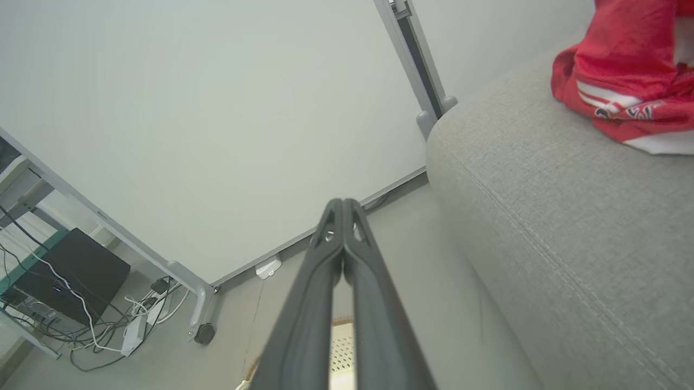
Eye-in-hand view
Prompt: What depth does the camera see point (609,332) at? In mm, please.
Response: 157 mm.

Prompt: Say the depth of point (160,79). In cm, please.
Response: 62 cm.

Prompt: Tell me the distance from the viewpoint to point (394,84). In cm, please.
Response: 69 cm.

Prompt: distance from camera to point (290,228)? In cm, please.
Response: 89 cm.

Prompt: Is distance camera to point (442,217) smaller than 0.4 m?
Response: No.

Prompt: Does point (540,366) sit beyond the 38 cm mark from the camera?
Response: No.

